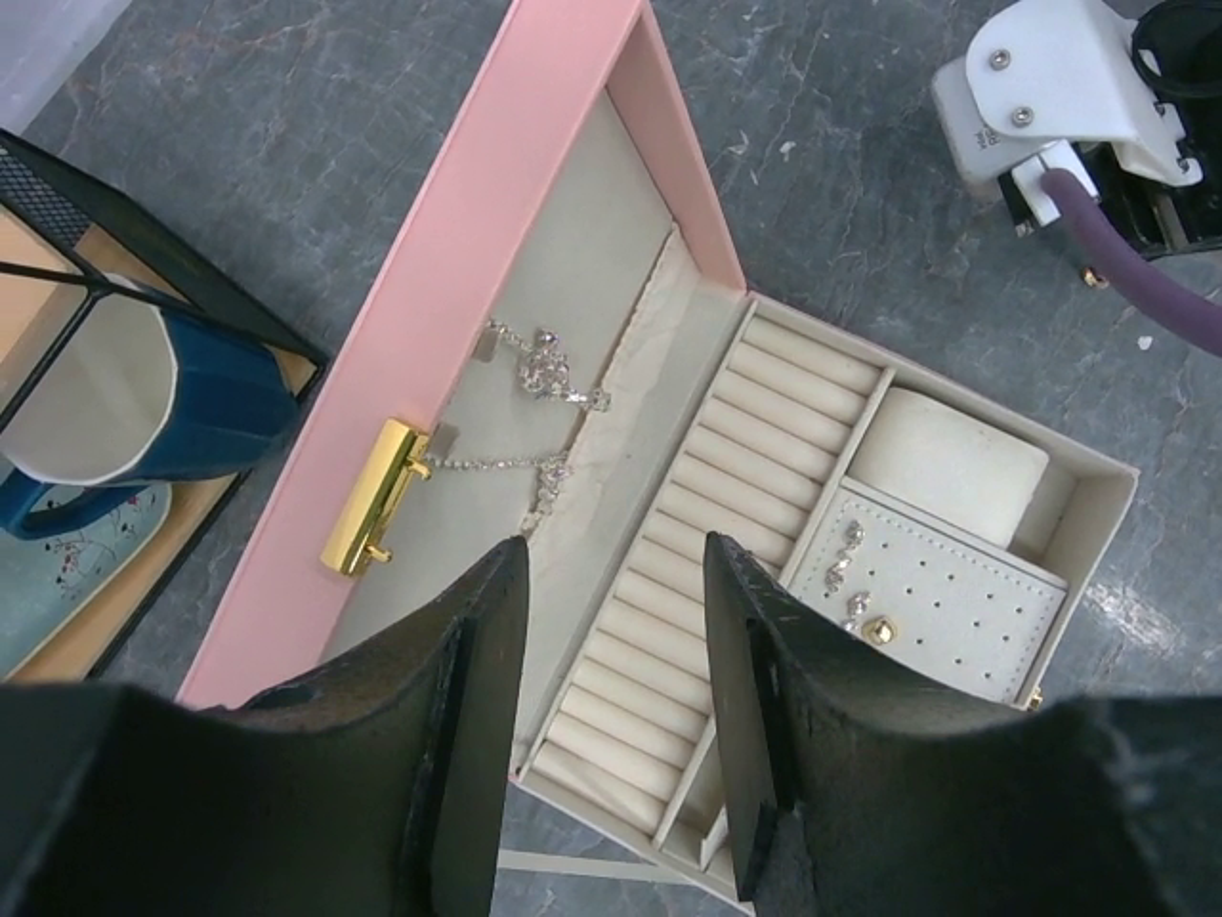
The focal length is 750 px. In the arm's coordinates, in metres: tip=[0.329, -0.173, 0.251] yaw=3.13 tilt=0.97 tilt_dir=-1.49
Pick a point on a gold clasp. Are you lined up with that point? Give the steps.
Gold clasp: pixel (373, 501)
Going straight down, the gripper lands at: (671, 539)
Gap right in the image ≈ -0.045 m
Gap up in the image ≈ 0.010 m
Image right, in the arm's axes = (cos(yaw), sin(yaw)) = (cos(3.13), sin(3.13)) = (-1.000, 0.012)
Image up, in the arm's axes = (-sin(yaw), cos(yaw)) = (-0.012, -1.000)
Move = gap right · image right + gap up · image up = -0.045 · (-1.000, 0.012) + 0.010 · (-0.012, -1.000) = (0.045, -0.011) m
Goal = tip + move = (0.329, -0.173) + (0.045, -0.011) = (0.374, -0.184) m
Length of the move = √(0.045² + (-0.011)²) = 0.046 m
Lined up (within 0.02 m)? 0.046 ≥ 0.02, so no
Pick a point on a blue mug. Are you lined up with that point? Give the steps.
Blue mug: pixel (193, 392)
Going straight down, the gripper lands at: (671, 539)
Gap right in the image ≈ -0.183 m
Gap up in the image ≈ 0.058 m
Image right, in the arm's axes = (cos(yaw), sin(yaw)) = (cos(3.13), sin(3.13)) = (-1.000, 0.012)
Image up, in the arm's axes = (-sin(yaw), cos(yaw)) = (-0.012, -1.000)
Move = gap right · image right + gap up · image up = -0.183 · (-1.000, 0.012) + 0.058 · (-0.012, -1.000) = (0.182, -0.060) m
Goal = tip + move = (0.329, -0.173) + (0.182, -0.060) = (0.511, -0.233) m
Length of the move = √(0.182² + (-0.060)²) = 0.192 m
Lined up (within 0.02 m)? 0.192 ≥ 0.02, so no
